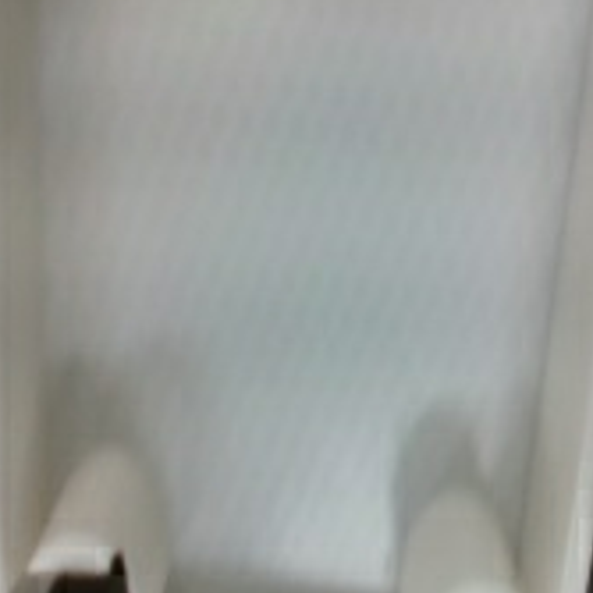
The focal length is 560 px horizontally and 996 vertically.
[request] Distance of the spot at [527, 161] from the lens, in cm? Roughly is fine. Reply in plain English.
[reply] The z-distance from the camera to the spot at [527, 161] is 15 cm.
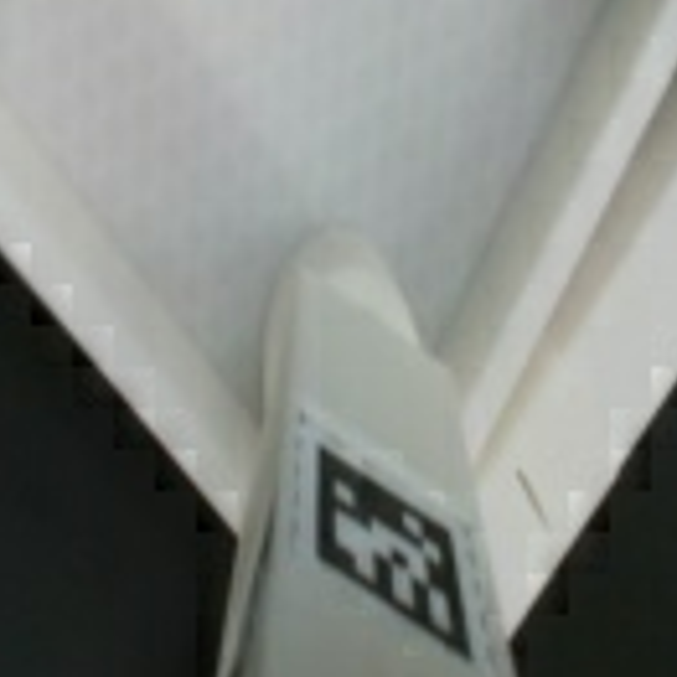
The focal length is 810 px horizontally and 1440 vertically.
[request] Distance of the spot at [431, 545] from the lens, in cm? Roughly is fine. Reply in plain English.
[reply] The z-distance from the camera to the spot at [431, 545] is 11 cm.
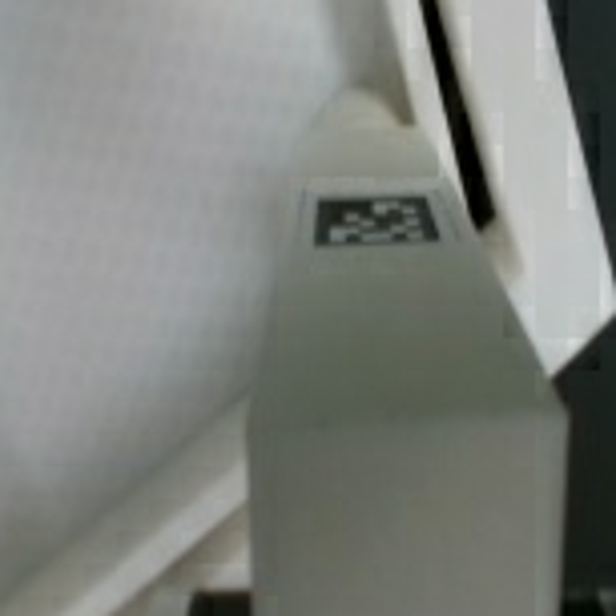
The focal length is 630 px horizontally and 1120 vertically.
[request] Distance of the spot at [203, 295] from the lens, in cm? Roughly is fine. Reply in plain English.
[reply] The z-distance from the camera to the spot at [203, 295] is 19 cm.
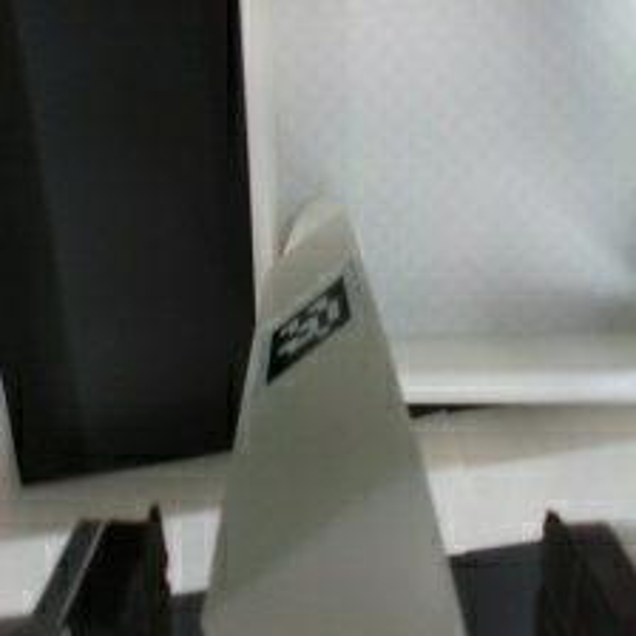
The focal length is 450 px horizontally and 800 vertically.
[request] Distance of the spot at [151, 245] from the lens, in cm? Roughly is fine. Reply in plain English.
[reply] The z-distance from the camera to the spot at [151, 245] is 20 cm.
